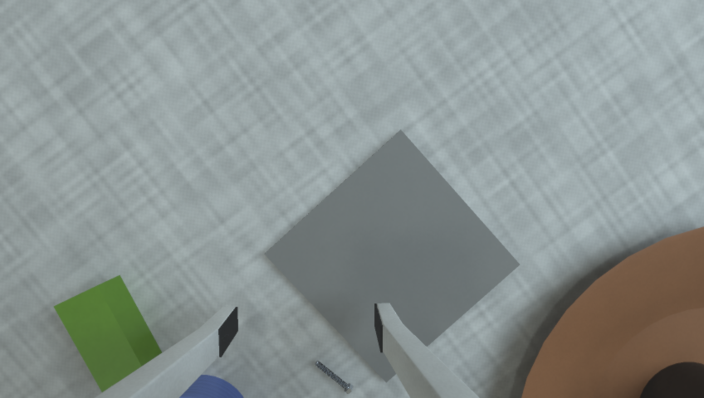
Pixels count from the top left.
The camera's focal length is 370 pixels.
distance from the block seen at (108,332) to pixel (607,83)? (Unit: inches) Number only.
10.7
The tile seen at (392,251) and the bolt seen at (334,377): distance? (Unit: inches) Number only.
2.8
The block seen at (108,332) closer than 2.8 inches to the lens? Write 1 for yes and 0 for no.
0
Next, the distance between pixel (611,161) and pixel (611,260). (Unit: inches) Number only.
2.1
